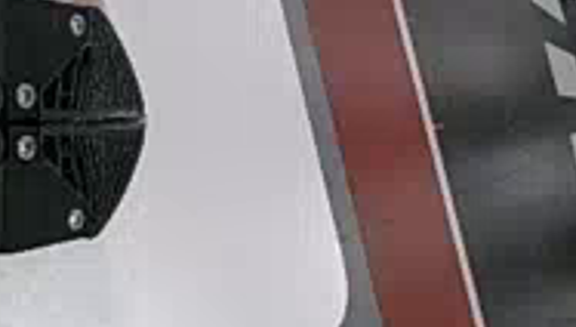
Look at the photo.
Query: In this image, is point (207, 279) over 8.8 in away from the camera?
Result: Yes
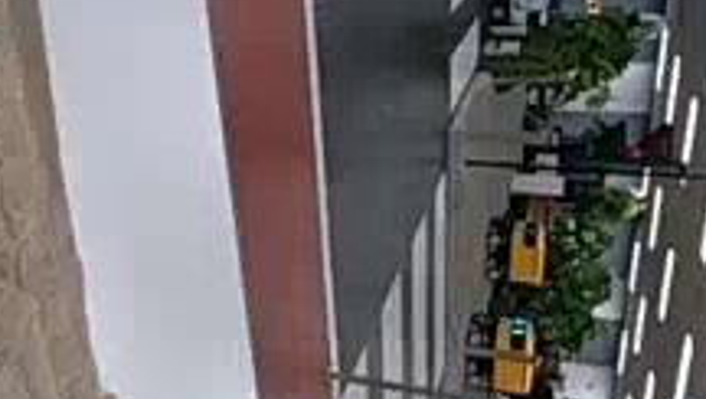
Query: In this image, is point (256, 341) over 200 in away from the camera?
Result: No
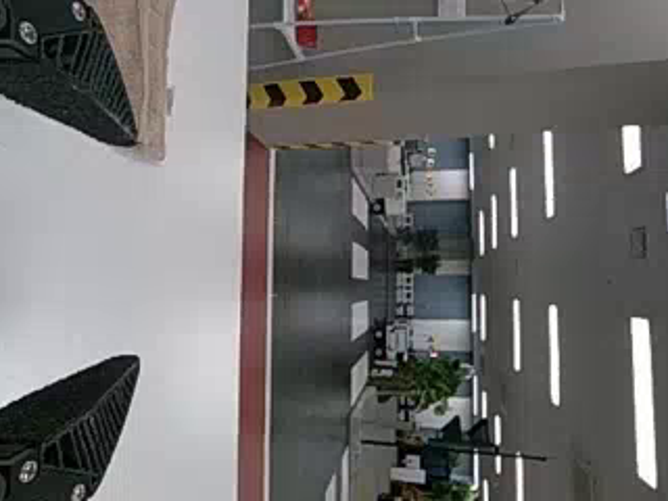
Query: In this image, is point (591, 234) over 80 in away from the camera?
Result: Yes
